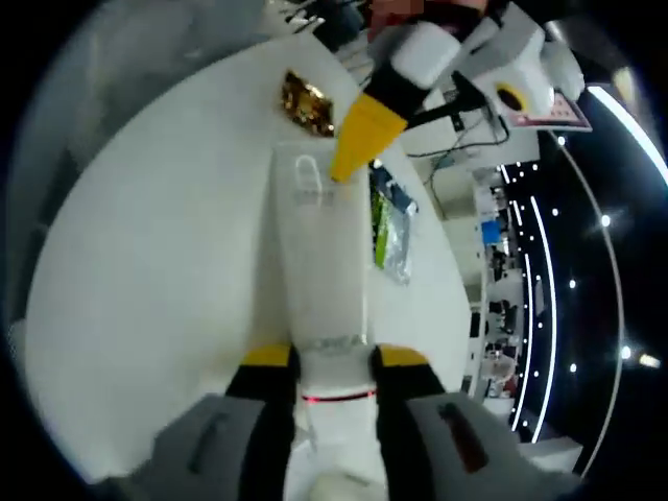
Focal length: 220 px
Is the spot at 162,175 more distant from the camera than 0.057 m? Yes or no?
Yes
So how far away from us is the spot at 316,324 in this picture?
0.101 m
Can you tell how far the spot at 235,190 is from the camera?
0.107 m
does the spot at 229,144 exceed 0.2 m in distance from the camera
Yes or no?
No
